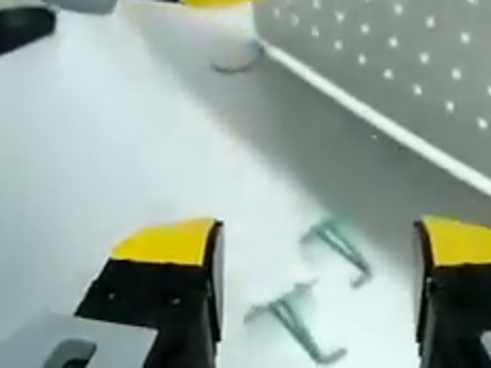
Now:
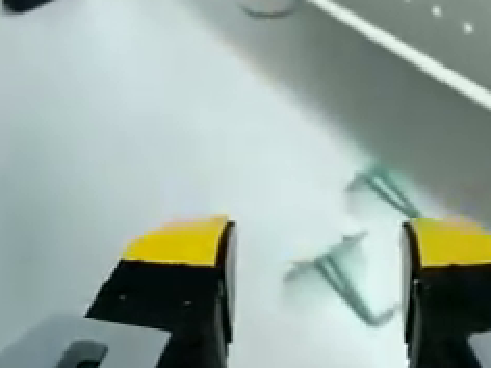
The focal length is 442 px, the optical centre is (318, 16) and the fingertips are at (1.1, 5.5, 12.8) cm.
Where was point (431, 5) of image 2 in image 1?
[383, 68]
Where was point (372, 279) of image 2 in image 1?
[322, 321]
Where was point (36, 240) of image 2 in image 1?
[15, 266]
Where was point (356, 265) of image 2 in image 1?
[308, 308]
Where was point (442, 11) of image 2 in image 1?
[393, 74]
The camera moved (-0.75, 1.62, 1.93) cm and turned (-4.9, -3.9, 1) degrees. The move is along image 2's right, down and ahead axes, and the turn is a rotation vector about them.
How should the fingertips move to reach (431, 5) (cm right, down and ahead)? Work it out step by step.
In image 1: (383, 68)
Lens distortion: small
Without the rotation = (383, 68) rotated by (4.9, 3.9, -1) degrees = (414, 29)
Disparity in y = 29 − 5 = 24 px
Pixels from centre = 29 − 16 = 13 px
Depth = (focal length × move down − pixels from centre × move ahead) ÷ disparity = (442 × 1.62 − 13 × 1.93) ÷ 24 = (716.04 − 25.09) ÷ 24 = 690.95 ÷ 24 = 28.8 cm
Right of the camera ≈ 7.6 cm
Down from the camera ≈ -0.8 cm
From the fingertips = (right, down, depth) − fingertips = (7.6, -0.8, 28.8) − (1.1, 5.5, 12.8) = (6.5, -6.3, 16.0) cm
Would the fingertips close on that exact spot? no
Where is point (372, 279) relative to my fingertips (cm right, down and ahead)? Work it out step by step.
In image 1: (322, 321)
Lens distortion: too large to triangulate
Depth ≈ 17.8 cm
Right of the camera ≈ 2.5 cm
Down from the camera ≈ 12.2 cm
From the fingertips = (right, down, depth) − fingertips = (2.5, 12.2, 17.8) − (1.1, 5.5, 12.8) = (1.4, 6.7, 5.0) cm
Would the fingertips close on that exact spot? no
